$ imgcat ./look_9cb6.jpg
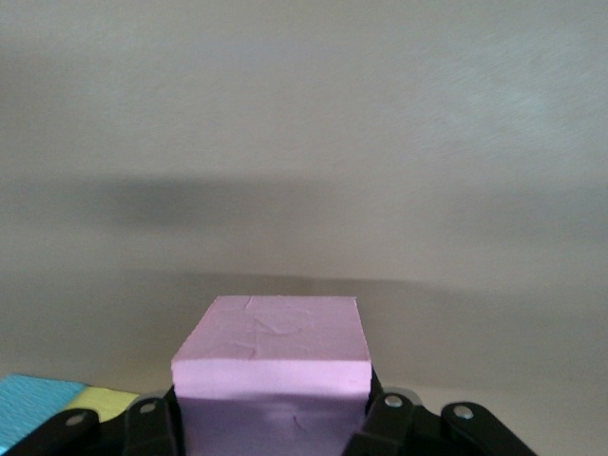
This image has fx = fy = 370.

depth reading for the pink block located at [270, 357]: 10.8 centimeters
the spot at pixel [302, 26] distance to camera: 19.4 centimeters
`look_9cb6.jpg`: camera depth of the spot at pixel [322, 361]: 10.7 centimeters
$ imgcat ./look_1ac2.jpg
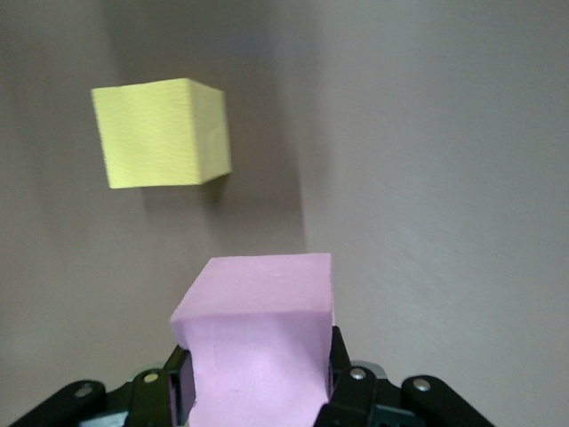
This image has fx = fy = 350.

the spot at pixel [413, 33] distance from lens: 22.0 centimeters
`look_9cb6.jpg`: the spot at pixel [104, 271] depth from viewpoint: 23.7 centimeters
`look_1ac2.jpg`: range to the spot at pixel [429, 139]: 23.4 centimeters
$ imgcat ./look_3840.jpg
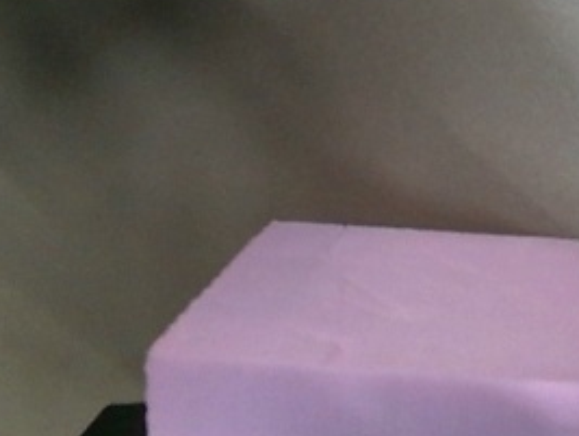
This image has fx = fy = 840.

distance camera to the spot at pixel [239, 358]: 11.3 centimeters
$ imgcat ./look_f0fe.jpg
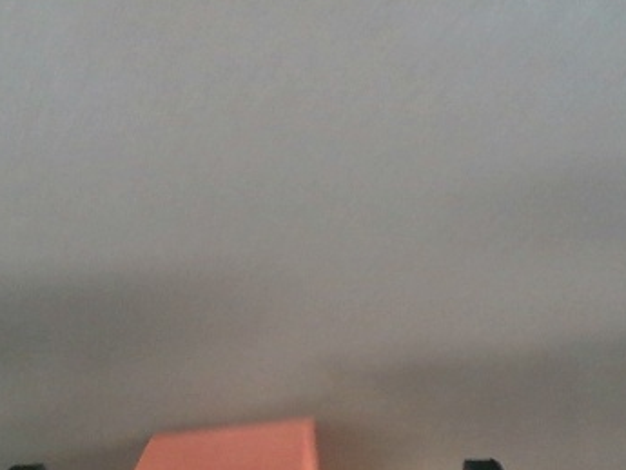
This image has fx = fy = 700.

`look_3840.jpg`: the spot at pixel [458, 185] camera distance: 16.0 centimeters
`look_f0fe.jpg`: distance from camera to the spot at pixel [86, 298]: 26.7 centimeters
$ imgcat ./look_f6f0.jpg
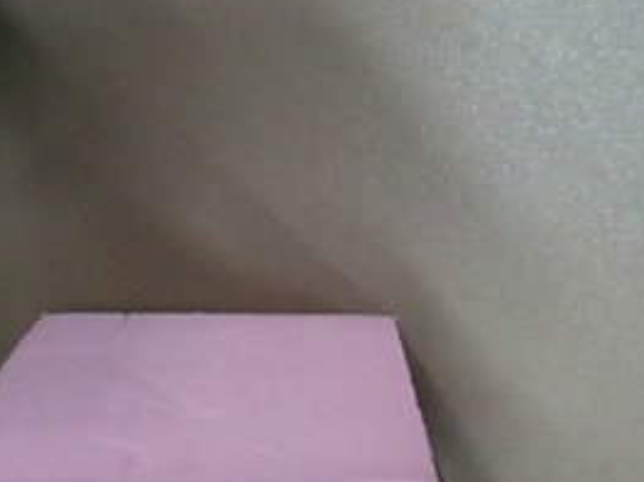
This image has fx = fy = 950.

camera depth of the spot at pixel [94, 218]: 16.4 centimeters
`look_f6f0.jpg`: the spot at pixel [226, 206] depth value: 16.3 centimeters
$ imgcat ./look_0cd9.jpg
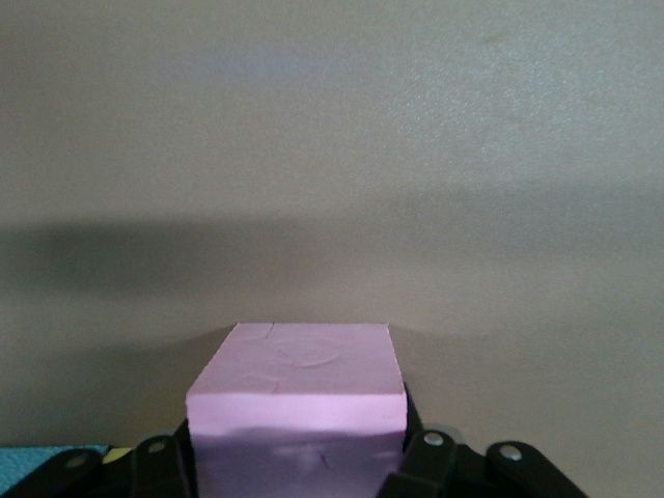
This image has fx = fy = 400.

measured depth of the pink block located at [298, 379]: 11.5 centimeters
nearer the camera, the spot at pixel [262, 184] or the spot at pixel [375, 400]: the spot at pixel [375, 400]
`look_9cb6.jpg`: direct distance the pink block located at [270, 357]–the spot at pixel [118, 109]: 18.1 centimeters
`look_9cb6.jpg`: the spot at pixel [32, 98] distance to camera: 21.8 centimeters
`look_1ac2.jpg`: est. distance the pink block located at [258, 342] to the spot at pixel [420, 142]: 17.8 centimeters
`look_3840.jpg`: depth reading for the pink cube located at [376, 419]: 11.0 centimeters
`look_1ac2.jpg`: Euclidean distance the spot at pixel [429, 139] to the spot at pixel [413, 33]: 6.9 centimeters
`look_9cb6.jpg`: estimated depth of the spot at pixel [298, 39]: 19.5 centimeters
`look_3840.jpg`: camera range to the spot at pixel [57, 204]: 18.2 centimeters
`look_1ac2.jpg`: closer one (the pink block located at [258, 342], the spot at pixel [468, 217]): the pink block located at [258, 342]
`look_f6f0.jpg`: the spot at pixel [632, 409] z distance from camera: 17.3 centimeters
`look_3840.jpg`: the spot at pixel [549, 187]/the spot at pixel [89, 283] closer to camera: the spot at pixel [549, 187]
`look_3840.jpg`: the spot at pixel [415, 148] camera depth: 16.0 centimeters
